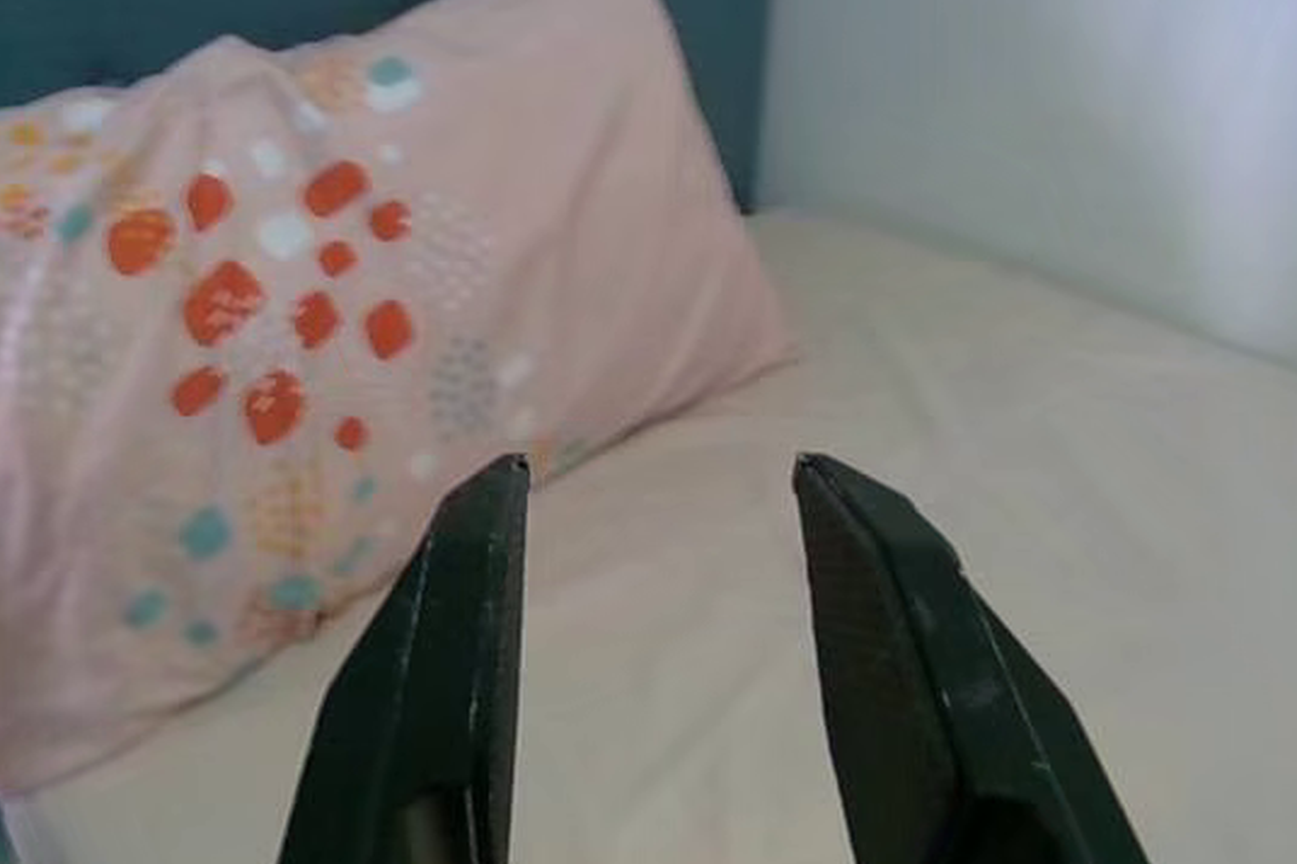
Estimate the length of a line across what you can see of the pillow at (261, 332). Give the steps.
Real size ≈ 32.4 cm
Opposite edges: (162, 74), (362, 593)
Size in pixels = √((362 - 162)² + (593 - 74)²) = 556 px
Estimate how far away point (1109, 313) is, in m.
0.84
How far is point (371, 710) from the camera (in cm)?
7.3
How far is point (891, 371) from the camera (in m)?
0.80
